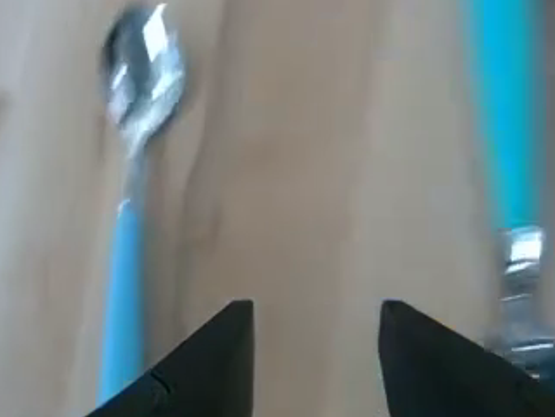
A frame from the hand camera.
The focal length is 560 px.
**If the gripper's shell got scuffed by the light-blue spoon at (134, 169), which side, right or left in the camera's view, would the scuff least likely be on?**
right

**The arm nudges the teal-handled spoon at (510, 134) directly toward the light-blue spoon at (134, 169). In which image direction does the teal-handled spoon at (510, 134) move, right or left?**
left

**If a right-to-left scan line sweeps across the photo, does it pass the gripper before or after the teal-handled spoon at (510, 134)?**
after

